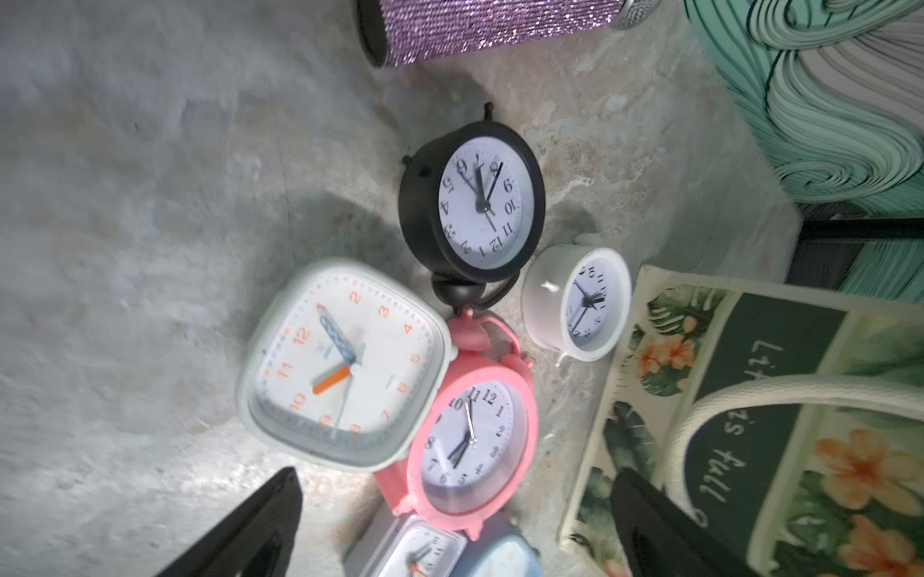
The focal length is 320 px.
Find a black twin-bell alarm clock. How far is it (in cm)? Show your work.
Location: (473, 189)
Opposite edges: (430, 141), (518, 275)
Apparent span = sqrt((518 - 430)^2 + (275 - 141)^2) = 160 px
Real span ≈ 9.1 cm
Depth = focal length * real span / apparent span = 320 * 9.1 / 160 = 18.2 cm
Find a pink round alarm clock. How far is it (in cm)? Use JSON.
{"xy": [460, 473], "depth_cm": 22.5}
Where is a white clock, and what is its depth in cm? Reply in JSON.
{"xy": [575, 283], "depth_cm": 25.4}
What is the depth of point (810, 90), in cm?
39.1
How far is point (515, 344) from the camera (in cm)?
26.6
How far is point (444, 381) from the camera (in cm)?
19.4
